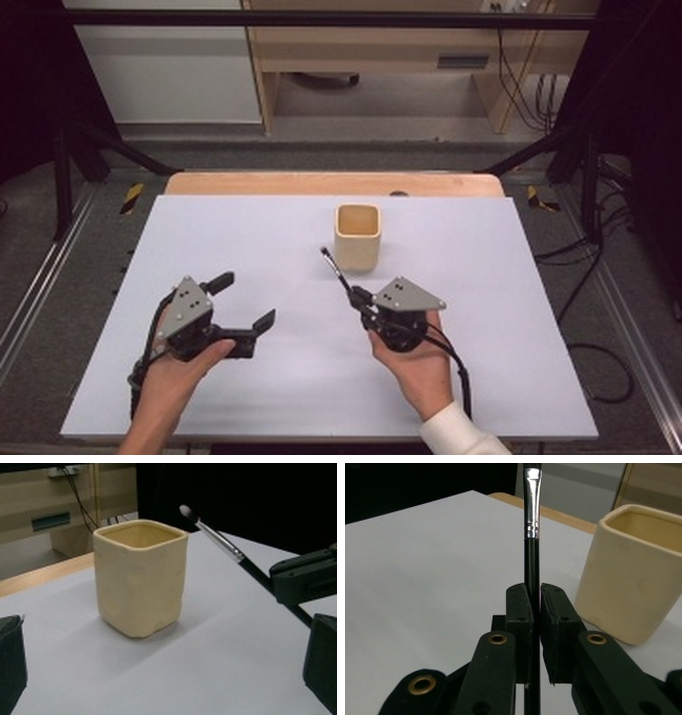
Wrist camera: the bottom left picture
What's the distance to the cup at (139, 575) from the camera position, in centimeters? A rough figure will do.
It's about 29 cm away.
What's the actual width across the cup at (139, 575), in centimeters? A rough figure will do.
Best guess: 10 cm.
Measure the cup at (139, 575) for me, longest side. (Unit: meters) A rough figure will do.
It measures roughly 0.14 m.
